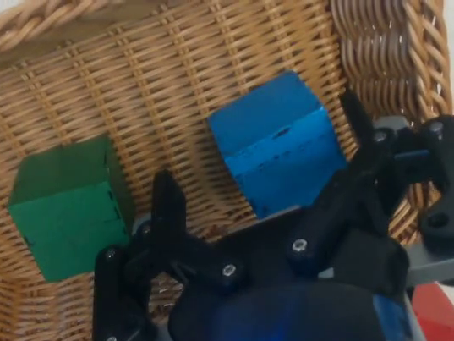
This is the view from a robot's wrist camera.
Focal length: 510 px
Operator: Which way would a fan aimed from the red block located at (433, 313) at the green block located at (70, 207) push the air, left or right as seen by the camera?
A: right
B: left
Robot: B
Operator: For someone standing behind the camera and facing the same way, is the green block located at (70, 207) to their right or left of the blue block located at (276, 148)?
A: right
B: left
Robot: B
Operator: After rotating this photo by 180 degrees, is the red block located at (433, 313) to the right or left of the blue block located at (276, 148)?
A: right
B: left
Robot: B
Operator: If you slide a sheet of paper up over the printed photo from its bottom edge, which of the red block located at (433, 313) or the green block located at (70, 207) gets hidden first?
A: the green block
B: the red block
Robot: B
